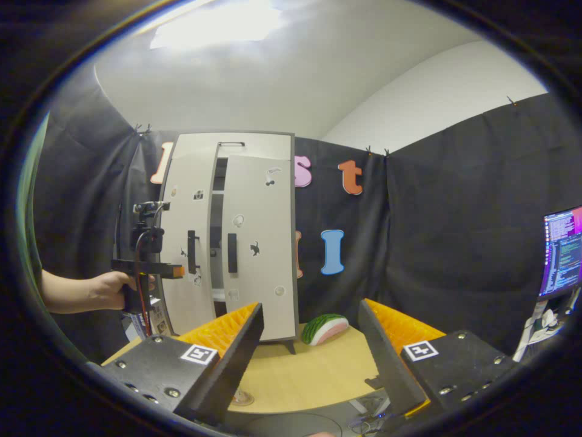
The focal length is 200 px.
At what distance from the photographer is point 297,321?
701 millimetres

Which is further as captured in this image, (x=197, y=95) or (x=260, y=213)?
(x=197, y=95)

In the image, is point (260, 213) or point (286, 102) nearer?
point (260, 213)

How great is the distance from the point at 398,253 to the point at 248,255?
1100 millimetres

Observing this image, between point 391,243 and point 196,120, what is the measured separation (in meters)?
2.987

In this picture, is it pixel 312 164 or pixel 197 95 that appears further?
pixel 197 95

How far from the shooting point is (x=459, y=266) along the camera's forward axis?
2.539 feet

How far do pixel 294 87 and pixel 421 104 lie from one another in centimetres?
144.8

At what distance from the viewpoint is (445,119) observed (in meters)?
0.973

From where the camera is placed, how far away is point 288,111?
234.4 centimetres

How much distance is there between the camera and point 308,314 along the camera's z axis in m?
1.133

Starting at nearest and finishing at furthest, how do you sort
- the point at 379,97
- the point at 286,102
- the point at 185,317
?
the point at 185,317
the point at 379,97
the point at 286,102

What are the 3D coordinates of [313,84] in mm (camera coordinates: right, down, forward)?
(215, -1817, 1806)

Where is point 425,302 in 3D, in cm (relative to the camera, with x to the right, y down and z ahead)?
(85.8, 62.0, 93.2)

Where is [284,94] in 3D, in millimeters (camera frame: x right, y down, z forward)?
(-122, -1756, 1995)

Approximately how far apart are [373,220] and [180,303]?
4.354 feet

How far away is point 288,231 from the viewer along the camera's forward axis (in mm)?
753

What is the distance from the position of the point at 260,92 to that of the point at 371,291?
8.785ft

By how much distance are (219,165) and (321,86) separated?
1984mm

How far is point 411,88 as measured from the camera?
1265 mm

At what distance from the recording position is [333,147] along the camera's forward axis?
53.25 inches

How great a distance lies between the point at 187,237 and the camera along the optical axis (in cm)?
64.1

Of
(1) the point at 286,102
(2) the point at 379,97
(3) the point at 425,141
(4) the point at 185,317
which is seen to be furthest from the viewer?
(1) the point at 286,102
